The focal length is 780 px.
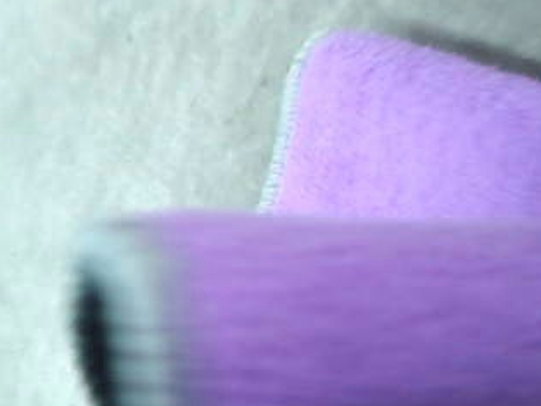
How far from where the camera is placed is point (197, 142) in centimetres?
28.6

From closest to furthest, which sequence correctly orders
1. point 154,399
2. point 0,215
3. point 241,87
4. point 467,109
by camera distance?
point 154,399
point 467,109
point 241,87
point 0,215

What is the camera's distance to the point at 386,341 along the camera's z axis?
10.2 cm

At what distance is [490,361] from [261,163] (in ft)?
0.508

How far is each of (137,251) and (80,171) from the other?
26.5 cm

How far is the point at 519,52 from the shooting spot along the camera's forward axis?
0.189m

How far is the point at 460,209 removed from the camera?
0.554 ft

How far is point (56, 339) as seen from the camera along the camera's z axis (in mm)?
336

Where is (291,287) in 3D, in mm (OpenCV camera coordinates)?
(3, 11, 102)

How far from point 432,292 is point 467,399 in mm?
15

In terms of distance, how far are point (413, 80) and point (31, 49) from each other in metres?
0.313

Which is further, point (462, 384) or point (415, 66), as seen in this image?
point (415, 66)

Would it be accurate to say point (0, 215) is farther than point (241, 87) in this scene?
Yes

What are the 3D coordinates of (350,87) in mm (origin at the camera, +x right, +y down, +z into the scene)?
(19, -28, 196)

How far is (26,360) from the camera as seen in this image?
1.158 ft

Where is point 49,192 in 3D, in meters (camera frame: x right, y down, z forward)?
(-0.109, -0.006, 0.379)

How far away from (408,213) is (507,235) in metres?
0.064

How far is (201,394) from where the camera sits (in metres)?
0.093

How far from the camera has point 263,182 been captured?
25.0 centimetres

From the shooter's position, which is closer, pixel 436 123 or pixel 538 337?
pixel 538 337

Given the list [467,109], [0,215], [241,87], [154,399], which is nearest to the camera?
[154,399]

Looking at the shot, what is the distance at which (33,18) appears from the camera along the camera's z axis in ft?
1.483
